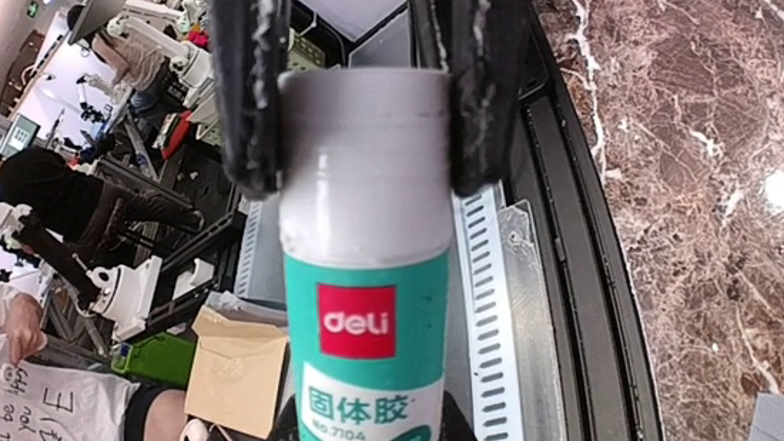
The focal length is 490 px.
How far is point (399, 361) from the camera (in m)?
0.061
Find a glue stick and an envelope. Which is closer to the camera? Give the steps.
Glue stick: at (364, 190), depth ~ 5.7 cm
Envelope: at (241, 356), depth ~ 52.3 cm
Comparison: 5.7 < 52.3
Closer to the camera: glue stick
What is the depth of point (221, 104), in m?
0.052
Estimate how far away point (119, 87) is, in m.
3.178
